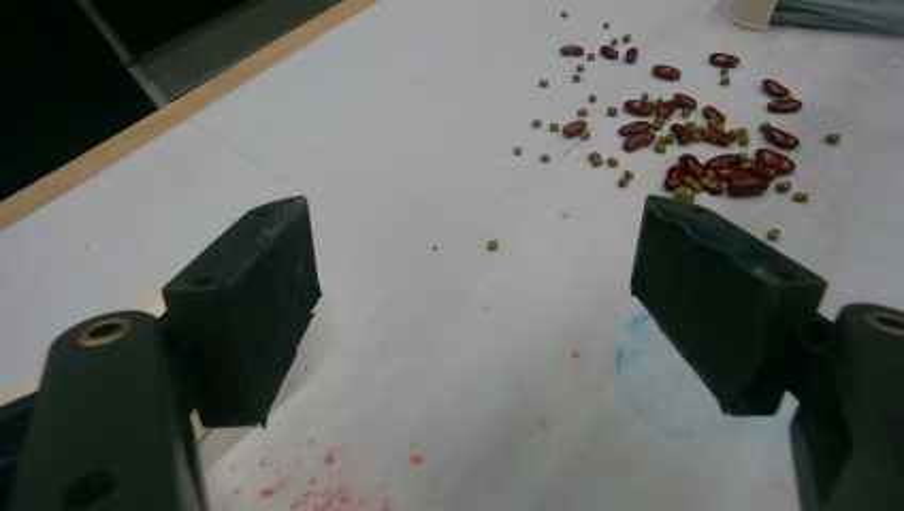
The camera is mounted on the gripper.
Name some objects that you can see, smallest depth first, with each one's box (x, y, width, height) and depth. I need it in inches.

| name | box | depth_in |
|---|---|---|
| red kidney bean | [727, 177, 43, 21] | 7.9 |
| red kidney bean | [755, 147, 40, 28] | 8.2 |
| red kidney bean | [663, 166, 24, 26] | 8.4 |
| red kidney bean | [763, 128, 37, 21] | 8.5 |
| red kidney bean | [678, 153, 26, 26] | 8.5 |
| red kidney bean | [704, 128, 34, 19] | 8.8 |
| red kidney bean | [768, 100, 34, 13] | 9.1 |
| red kidney bean | [623, 132, 34, 19] | 9.3 |
| red kidney bean | [761, 79, 30, 19] | 9.5 |
| red kidney bean | [618, 121, 34, 15] | 9.6 |
| red kidney bean | [674, 94, 23, 15] | 9.7 |
| red kidney bean | [561, 119, 25, 19] | 9.9 |
| red kidney bean | [623, 100, 32, 17] | 10.0 |
| red kidney bean | [710, 53, 30, 15] | 10.4 |
| red kidney bean | [652, 64, 28, 17] | 10.6 |

